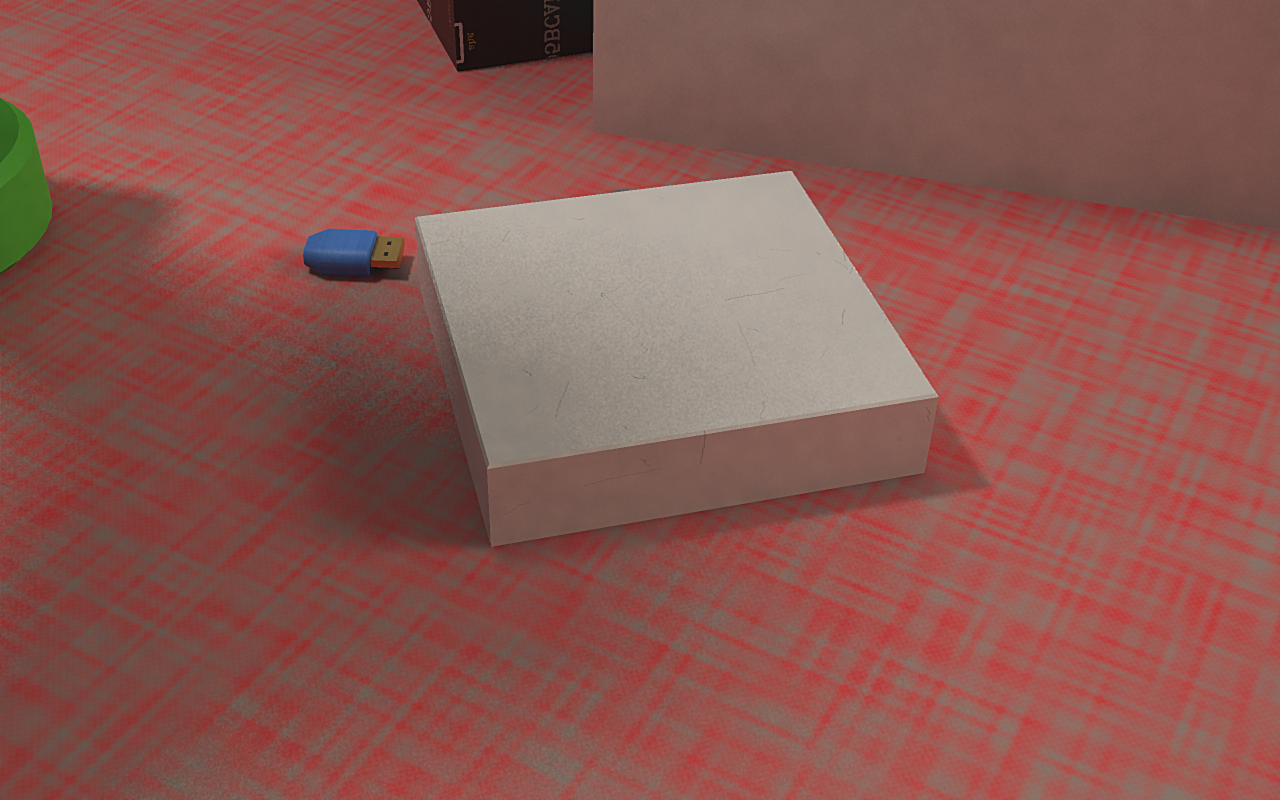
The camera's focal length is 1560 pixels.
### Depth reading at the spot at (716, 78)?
Depth: 56.2 cm.

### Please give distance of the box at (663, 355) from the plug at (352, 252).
Close to 12.7 cm.

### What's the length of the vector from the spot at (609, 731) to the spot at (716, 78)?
About 27.4 cm, straight-line.

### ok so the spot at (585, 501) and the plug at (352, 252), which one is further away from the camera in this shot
That would be the plug at (352, 252).

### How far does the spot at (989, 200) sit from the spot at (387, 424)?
Roughly 23.6 cm.

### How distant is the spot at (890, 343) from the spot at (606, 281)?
Roughly 8.5 cm in a straight line.

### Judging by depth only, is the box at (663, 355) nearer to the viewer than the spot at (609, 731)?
nope

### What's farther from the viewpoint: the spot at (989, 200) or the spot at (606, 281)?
The spot at (989, 200) lies farther out.

